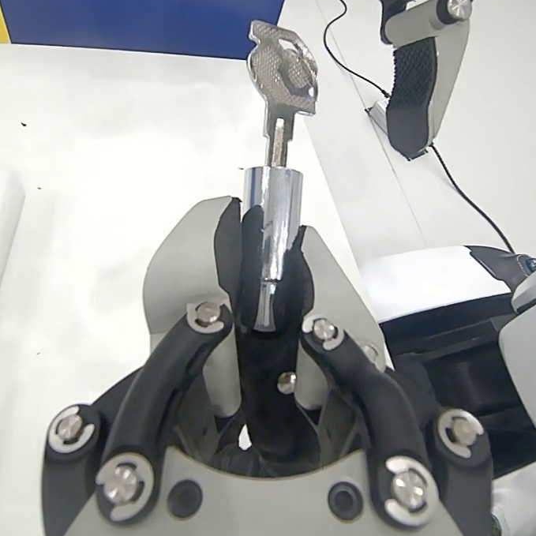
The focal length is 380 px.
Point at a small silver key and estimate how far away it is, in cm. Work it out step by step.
Position in the image: (280, 63)
Edges: (261, 94), (316, 84)
Size in the image = √((316 - 261)² + (94 - 84)²) = 56 px
Actual size ≈ 1.9 cm
Depth = focal length · actual size / size in the image = 380 · 1.9 / 56 = 12.9 cm
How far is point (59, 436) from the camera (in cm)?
6.6
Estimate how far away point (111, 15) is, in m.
0.545
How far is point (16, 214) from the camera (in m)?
0.364
